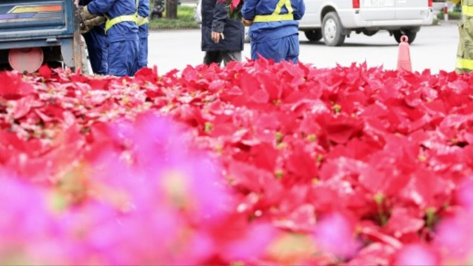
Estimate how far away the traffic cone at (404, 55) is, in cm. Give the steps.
Opposite edges: (404, 35), (404, 71)
True span ≈ 28.9 cm
Span in the image = 71 − 35 = 36 px
Focal length ≈ 1060 px
Depth = focal length × true span ÷ span in the image = 1060 × 28.9 ÷ 36 = 850.9 cm
